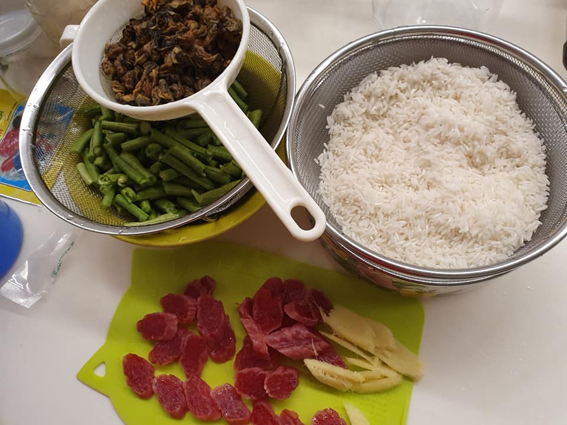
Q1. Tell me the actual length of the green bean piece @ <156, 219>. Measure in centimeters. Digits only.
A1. 4.6

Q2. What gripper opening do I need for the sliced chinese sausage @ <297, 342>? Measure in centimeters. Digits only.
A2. 2.7

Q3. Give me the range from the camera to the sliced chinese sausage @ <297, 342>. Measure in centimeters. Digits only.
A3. 46.7

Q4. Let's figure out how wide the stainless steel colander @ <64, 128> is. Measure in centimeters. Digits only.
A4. 22.6

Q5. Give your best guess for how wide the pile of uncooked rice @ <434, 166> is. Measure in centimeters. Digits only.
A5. 17.6

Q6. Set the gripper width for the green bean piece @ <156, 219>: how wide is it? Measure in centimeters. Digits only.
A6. 0.8

